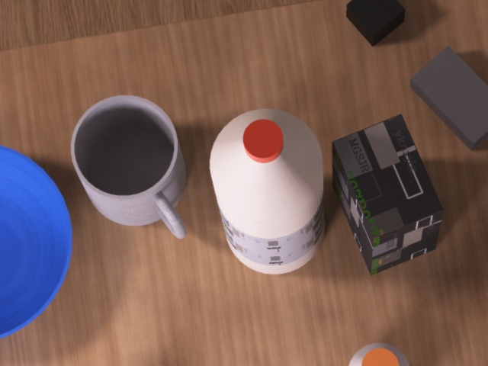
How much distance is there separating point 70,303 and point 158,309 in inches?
3.04

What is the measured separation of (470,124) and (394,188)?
17.4 cm

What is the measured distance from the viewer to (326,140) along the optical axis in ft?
6.513

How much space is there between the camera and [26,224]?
6.470 ft

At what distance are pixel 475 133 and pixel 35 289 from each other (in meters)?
0.406

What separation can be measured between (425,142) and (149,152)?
0.244 metres

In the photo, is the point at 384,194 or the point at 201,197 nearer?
the point at 384,194

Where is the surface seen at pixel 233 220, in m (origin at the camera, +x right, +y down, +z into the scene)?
(-0.008, 0.030, 1.790)

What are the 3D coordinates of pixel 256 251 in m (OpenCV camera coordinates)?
(0.010, 0.057, 1.869)

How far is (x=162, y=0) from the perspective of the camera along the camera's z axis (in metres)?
2.821

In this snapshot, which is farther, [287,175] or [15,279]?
[15,279]

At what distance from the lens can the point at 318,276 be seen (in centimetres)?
195.8

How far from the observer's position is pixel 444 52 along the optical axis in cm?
197.0

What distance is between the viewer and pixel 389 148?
181.5cm

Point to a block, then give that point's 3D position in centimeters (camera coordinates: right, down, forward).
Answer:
(454, 96), at (18.4, -7.6, 196.1)

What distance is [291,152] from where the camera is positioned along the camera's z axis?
1.700m

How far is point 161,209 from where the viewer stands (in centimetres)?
188.4

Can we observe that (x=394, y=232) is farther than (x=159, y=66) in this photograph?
No
